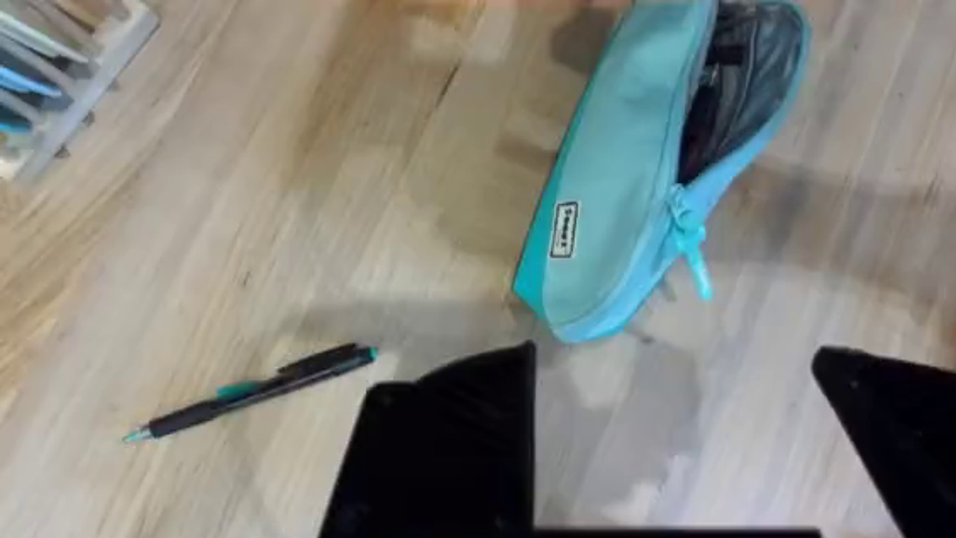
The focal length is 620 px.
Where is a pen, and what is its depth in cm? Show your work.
Location: (255, 394)
Edges: (126, 434), (374, 348)
Size in the image = √((374 - 126)² + (434 - 348)²) = 262 px
Actual size ≈ 14.7 cm
Depth = focal length × actual size / size in the image = 620 × 14.7 / 262 = 34.8 cm
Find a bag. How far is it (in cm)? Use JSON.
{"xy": [655, 163], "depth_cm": 32.1}
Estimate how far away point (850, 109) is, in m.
0.44
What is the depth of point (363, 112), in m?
0.39
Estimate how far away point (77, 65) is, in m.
0.35
